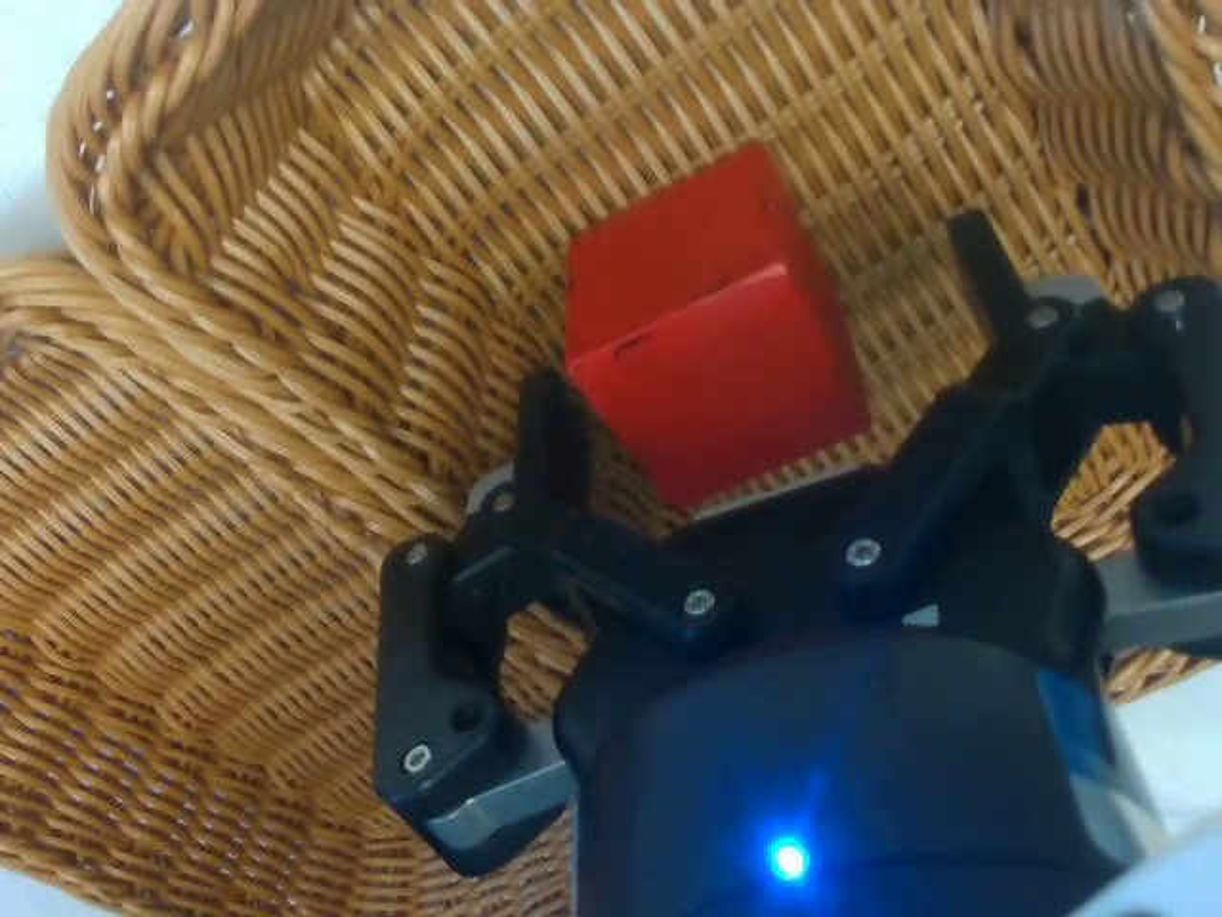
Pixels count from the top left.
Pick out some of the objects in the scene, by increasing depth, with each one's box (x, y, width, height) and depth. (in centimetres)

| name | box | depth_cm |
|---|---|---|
| red cube | [567, 145, 302, 361] | 23.2 |
| brown wicker basket | [0, 0, 1222, 915] | 24.5 |

